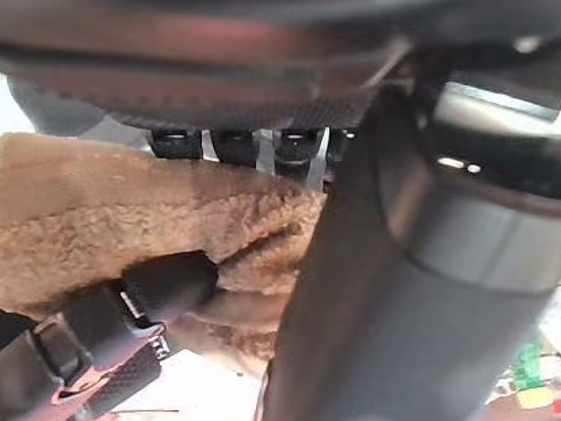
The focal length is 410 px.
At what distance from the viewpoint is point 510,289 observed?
6.2cm

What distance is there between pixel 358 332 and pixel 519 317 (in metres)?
0.026

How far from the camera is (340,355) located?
3.02 inches

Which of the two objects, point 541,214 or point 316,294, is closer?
point 541,214

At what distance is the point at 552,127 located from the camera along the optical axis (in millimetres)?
61

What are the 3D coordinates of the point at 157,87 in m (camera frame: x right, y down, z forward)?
(-0.019, -0.019, 0.065)

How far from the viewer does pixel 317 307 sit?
3.19 inches

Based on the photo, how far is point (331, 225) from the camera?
0.077 metres

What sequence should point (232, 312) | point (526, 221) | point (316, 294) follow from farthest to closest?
1. point (232, 312)
2. point (316, 294)
3. point (526, 221)

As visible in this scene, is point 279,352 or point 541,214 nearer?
point 541,214

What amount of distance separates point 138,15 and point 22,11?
1.5cm

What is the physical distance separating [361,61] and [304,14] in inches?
0.44

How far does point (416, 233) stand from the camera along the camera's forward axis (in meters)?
0.061

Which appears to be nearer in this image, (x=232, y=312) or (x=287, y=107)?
(x=287, y=107)

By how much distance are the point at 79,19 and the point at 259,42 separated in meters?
0.023

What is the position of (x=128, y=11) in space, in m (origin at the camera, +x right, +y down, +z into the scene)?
(-0.019, -0.025, 0.052)

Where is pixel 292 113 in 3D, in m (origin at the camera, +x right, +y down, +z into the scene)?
(0.002, -0.019, 0.081)

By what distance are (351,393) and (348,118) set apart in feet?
0.179

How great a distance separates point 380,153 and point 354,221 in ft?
0.041

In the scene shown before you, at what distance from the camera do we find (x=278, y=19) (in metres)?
0.054

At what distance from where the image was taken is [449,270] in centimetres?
6.1

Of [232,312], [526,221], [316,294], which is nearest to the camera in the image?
[526,221]

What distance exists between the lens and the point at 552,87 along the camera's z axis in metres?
0.058
